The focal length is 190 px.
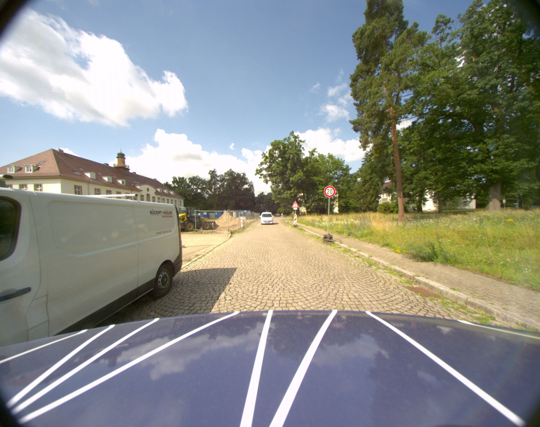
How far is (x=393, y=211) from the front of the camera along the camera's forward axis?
4823 centimetres

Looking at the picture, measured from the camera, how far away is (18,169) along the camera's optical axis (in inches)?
1404

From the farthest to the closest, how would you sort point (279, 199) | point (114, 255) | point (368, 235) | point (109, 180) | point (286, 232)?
point (109, 180) → point (279, 199) → point (286, 232) → point (368, 235) → point (114, 255)

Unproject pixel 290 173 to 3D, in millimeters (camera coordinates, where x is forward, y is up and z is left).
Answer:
(37190, 8300, -3783)

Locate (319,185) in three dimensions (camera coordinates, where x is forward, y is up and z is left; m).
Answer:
(43.38, 6.96, -11.12)

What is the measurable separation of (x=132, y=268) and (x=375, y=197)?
3037 inches

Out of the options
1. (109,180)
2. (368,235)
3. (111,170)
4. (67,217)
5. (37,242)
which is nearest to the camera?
(37,242)

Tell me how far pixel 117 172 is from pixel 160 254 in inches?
2682

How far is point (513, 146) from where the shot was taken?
68.7 feet

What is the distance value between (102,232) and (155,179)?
8797 centimetres

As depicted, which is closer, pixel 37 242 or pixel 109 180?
pixel 37 242

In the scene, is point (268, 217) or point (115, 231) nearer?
point (115, 231)

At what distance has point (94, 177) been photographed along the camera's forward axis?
4256 cm

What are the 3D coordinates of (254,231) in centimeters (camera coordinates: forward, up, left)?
(1801, -156, 155)

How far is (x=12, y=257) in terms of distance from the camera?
1636 millimetres

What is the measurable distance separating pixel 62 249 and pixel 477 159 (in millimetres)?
33032

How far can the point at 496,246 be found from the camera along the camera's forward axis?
265 inches

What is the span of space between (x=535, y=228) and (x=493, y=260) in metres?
8.67

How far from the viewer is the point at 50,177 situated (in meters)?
34.4

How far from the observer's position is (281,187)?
44989mm

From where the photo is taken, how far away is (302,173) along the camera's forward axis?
1445 inches

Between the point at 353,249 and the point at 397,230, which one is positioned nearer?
the point at 353,249

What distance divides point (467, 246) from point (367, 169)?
61.7 meters
